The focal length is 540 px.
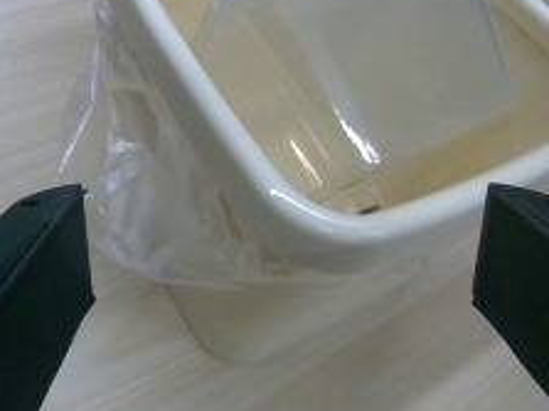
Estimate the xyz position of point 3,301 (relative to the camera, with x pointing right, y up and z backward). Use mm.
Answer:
(-34, -12, -66)

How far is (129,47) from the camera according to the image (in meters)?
0.175

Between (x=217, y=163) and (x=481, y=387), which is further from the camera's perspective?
(x=481, y=387)

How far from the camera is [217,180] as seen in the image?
148mm

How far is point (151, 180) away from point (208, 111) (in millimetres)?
62

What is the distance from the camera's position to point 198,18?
0.231 meters

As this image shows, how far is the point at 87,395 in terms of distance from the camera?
239 mm

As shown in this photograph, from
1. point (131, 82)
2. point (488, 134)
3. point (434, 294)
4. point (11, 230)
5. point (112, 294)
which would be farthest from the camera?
point (434, 294)

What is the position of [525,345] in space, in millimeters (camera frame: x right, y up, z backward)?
(39, -22, -86)

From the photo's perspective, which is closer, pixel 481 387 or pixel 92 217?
pixel 92 217

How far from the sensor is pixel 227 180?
0.144m

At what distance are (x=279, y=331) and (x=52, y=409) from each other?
10.7cm

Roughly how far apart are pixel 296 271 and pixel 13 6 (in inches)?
11.89

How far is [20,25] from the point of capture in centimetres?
33.2

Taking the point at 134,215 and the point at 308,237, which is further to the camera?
the point at 134,215

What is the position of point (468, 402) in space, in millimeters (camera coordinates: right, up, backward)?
(100, -102, -287)

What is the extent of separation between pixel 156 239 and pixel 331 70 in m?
0.085

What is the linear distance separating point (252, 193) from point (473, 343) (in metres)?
0.219

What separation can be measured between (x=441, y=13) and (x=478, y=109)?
0.041 m

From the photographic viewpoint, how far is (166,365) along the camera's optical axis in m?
0.254

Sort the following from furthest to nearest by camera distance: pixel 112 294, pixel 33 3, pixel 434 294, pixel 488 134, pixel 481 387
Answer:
pixel 33 3, pixel 434 294, pixel 481 387, pixel 112 294, pixel 488 134

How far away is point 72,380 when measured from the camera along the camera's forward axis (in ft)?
0.787

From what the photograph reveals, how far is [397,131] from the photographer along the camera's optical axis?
197 mm
